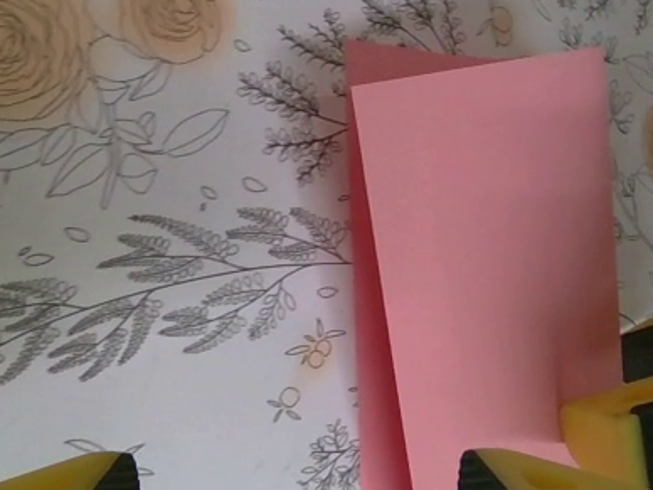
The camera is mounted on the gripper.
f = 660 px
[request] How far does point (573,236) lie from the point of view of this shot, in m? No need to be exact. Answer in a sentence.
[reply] That's 0.20 m.
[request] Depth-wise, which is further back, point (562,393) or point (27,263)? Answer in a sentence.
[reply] Point (562,393) lies farther out.
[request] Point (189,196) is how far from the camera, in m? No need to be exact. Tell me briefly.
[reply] About 0.16 m.
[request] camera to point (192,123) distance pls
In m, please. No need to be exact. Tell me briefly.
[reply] Roughly 0.16 m.
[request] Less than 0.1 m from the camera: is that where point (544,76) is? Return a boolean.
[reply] false
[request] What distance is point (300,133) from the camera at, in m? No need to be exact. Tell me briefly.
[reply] 0.18 m, roughly.
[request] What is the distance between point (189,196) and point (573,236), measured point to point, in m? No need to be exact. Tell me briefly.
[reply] Close to 0.11 m.
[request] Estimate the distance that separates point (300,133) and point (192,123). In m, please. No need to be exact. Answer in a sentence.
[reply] That's roughly 0.03 m.
